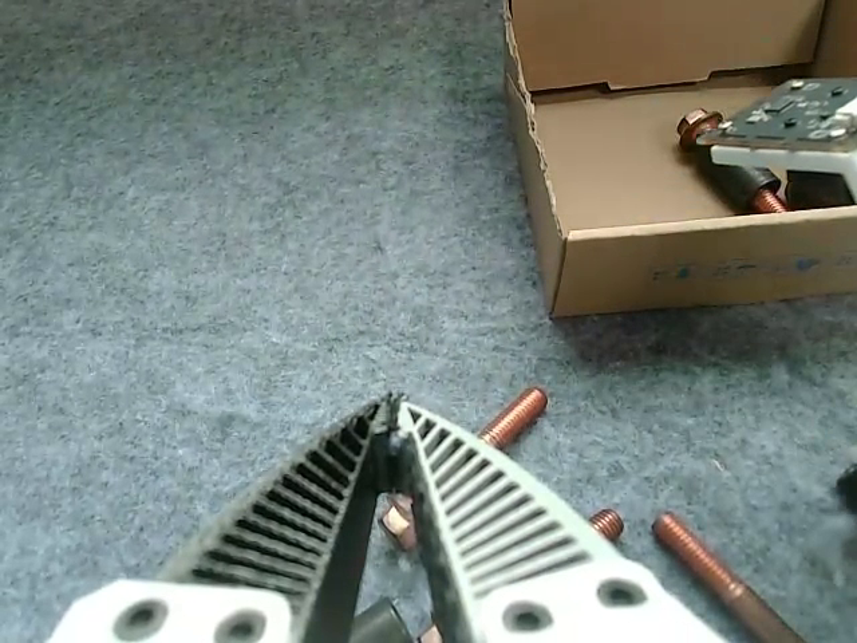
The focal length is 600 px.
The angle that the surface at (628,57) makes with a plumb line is 17 deg.
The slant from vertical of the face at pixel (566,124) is 89 deg.
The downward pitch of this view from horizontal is 58 deg.
